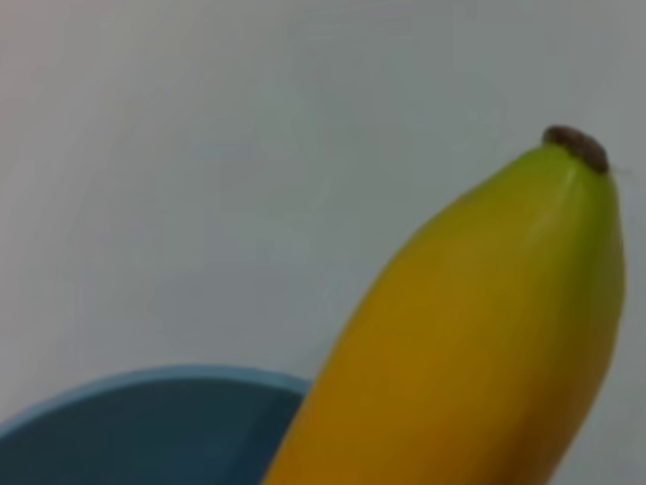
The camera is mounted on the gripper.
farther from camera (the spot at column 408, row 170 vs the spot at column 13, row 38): The spot at column 13, row 38
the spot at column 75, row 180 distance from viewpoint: 13 inches
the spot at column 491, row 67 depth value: 12 inches
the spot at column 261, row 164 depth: 12 inches
